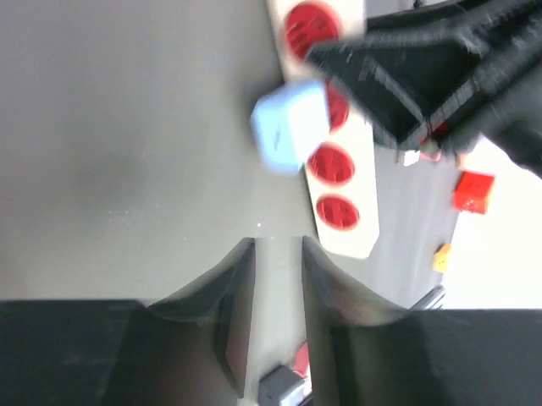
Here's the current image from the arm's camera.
(1) Depth of the surface at 212,167 from the viewer in m? Digits only.
Solution: 0.203
(2) Is the camera more than 0.1m away from the surface at 433,139? True or false?
Solution: True.
(3) i need the depth for the surface at 77,368
Measure in m. Digits only.
Solution: 0.030
